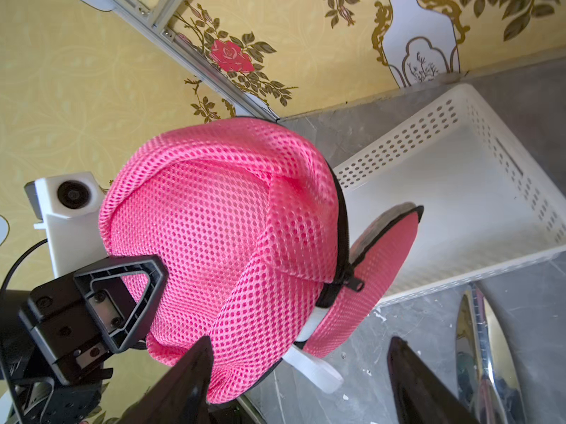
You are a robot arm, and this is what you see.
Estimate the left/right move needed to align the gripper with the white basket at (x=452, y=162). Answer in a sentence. The side-to-side move that centers the gripper on the white basket is 26.7 cm to the right.
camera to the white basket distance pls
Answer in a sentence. The white basket appears at a camera distance of 41.3 cm.
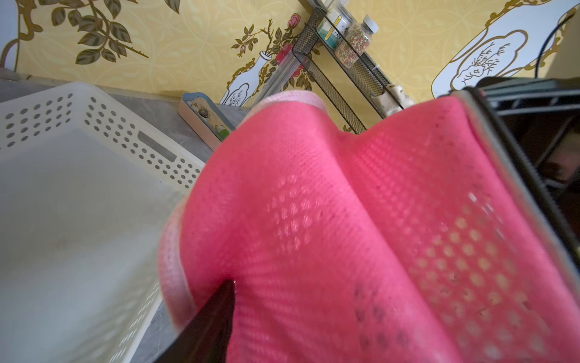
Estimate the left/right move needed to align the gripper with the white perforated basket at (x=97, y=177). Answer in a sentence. The side-to-side move that centers the gripper on the white perforated basket is 30.5 cm to the left.
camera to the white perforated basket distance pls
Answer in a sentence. The white perforated basket appears at a camera distance of 31.8 cm.
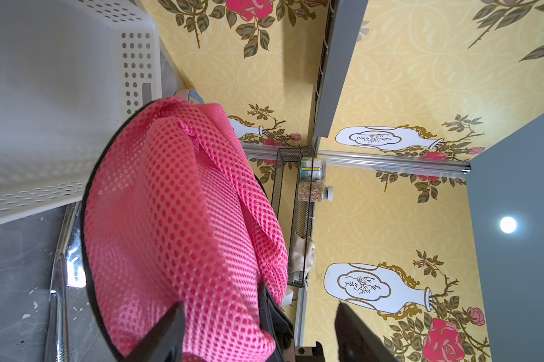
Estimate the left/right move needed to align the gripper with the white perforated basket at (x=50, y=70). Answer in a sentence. The side-to-side move that centers the gripper on the white perforated basket is 28.1 cm to the left.
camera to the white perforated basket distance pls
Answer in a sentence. The white perforated basket appears at a camera distance of 29.9 cm.
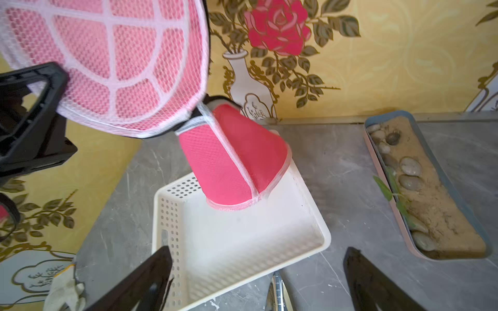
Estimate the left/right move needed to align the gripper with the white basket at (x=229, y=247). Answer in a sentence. The side-to-side move that centers the gripper on the white basket is 5.9 cm to the left.
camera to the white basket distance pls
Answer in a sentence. The white basket appears at a camera distance of 39.6 cm.
